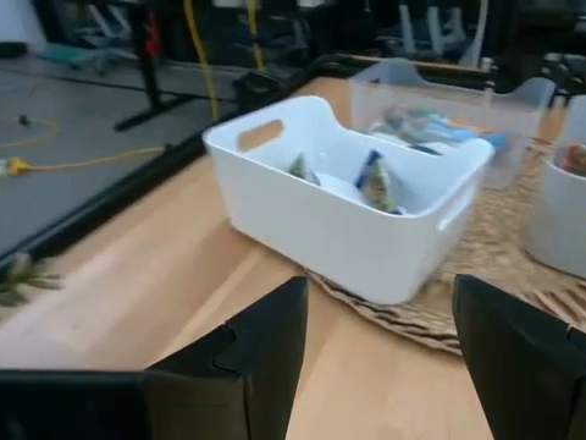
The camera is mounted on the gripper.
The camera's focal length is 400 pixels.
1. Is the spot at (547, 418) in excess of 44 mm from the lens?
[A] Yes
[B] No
[A]
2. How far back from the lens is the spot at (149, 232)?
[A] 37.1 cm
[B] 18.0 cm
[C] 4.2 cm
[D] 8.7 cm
[A]
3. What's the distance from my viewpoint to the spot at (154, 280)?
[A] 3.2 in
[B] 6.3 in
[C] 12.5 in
[C]
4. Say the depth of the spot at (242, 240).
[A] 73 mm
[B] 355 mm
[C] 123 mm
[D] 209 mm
[B]
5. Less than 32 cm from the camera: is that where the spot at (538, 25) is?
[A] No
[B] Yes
[A]
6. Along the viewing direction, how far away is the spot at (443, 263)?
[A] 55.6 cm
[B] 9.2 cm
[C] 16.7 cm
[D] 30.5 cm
[D]
